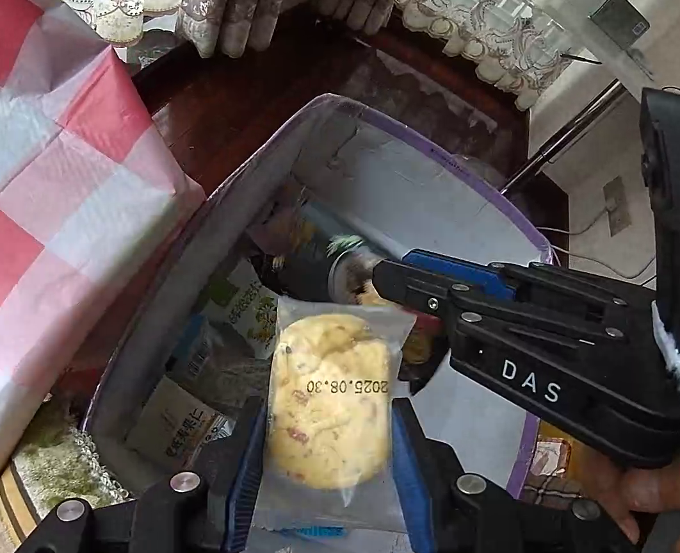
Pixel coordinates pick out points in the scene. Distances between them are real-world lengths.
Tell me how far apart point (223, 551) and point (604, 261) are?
49.35 inches

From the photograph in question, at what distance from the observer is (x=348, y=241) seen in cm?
34.6

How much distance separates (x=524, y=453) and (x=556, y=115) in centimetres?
146.7

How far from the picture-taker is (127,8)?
722 mm

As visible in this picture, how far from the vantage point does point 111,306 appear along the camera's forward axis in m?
0.16

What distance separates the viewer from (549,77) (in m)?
1.29

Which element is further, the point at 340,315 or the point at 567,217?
the point at 567,217

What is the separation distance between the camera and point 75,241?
0.487 ft

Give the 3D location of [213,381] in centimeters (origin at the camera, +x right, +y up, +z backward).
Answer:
(-8.5, -7.0, -24.8)

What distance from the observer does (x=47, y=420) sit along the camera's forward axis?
129mm

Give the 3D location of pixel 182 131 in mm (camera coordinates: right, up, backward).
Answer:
(-426, 403, -970)

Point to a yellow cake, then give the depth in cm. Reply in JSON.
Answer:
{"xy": [329, 402], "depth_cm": 11.0}

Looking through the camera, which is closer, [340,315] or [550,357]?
[550,357]

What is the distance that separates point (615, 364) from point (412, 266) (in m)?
0.09

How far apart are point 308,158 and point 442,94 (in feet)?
5.01

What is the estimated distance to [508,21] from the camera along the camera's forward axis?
118.5 cm

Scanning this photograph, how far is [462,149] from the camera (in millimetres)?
1476

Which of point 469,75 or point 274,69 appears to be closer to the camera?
point 274,69
